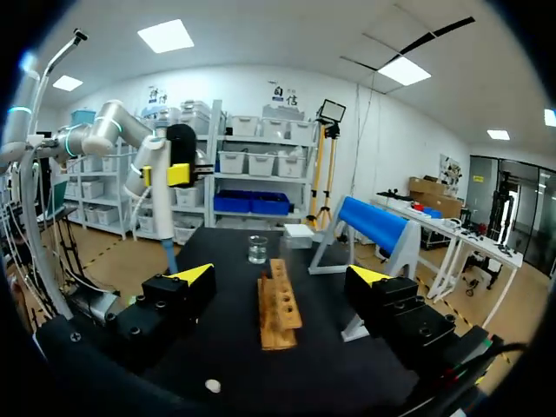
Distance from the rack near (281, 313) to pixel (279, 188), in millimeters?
2323 mm

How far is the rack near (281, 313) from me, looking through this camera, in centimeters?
29.0 cm

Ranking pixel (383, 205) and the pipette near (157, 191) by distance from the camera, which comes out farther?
Pixel (383, 205)

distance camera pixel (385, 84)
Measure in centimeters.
215.9 cm

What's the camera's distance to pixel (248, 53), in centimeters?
183.9 cm

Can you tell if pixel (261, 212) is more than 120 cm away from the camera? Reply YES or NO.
YES

